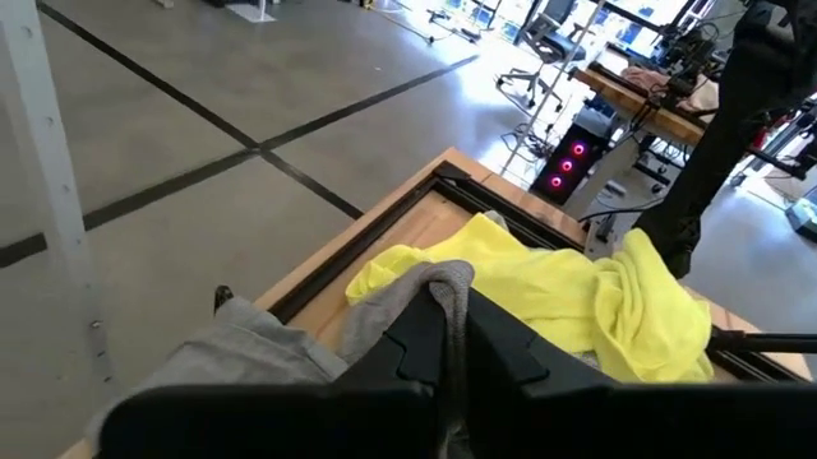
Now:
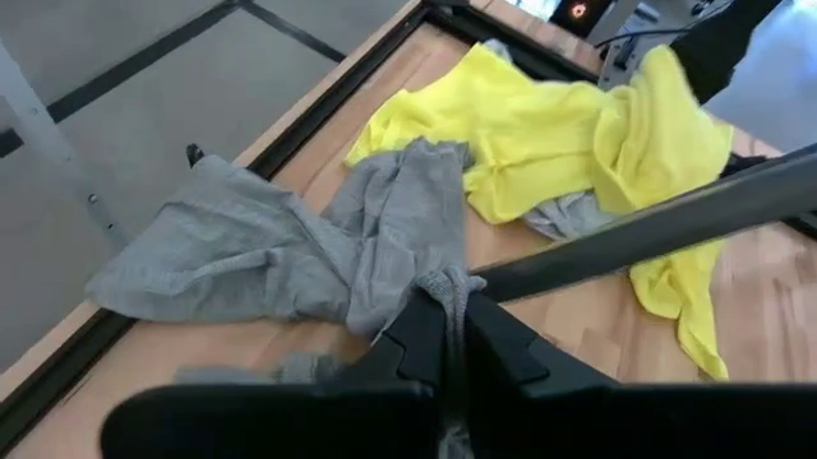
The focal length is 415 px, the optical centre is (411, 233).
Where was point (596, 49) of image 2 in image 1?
[579, 222]
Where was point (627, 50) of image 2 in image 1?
[607, 225]
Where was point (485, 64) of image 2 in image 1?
[486, 230]
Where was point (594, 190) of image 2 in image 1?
[595, 352]
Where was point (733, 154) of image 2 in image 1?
[714, 327]
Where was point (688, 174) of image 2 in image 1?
[681, 346]
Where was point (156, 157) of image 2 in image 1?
[150, 283]
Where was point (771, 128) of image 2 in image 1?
[737, 296]
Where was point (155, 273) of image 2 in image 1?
hidden
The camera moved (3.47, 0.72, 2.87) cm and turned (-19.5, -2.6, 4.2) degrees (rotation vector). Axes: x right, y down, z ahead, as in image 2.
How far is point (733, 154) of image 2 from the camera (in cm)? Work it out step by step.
In image 1: (714, 327)
Lens distortion: small
Without the rotation = (714, 327) rotated by (19.5, 2.6, -4.2) degrees = (742, 161)
Shift in x = 742 - 733 = 9 px, too small to triangulate
Depth ≈ 64.6 cm
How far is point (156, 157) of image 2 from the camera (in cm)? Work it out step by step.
In image 1: (150, 283)
Lens distortion: small
Without the rotation = (150, 283) rotated by (19.5, 2.6, -4.2) degrees = (172, 159)
Shift in x = 172 - 156 = 16 px
Pixels from centre = 172 - 411 = -239 px
Depth = (focal length × move right - pixels from centre × move ahead) / shift = (415 × 3.47 - (-239) × 2.87) / 16 = (1440.05 - (-685.93)) / 16 = 2125.98 / 16 = 132.9 cm
